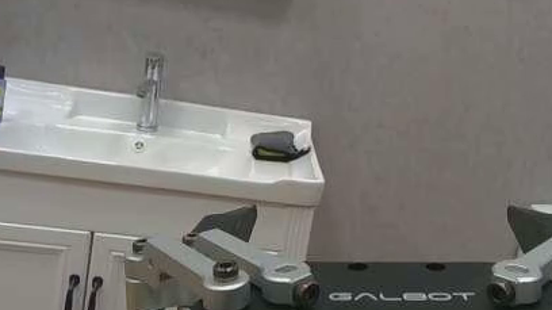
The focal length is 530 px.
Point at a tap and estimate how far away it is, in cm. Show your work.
Location: (149, 90)
Edges: (144, 130), (153, 53)
Size in pixels = √((153 - 144)² + (130 - 53)²) = 78 px
True size ≈ 18.9 cm
Depth = focal length · true size / size in pixels = 530 · 18.9 / 78 = 128.4 cm
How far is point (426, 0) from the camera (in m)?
1.414
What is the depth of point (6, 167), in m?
0.860
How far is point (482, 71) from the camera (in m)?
1.466
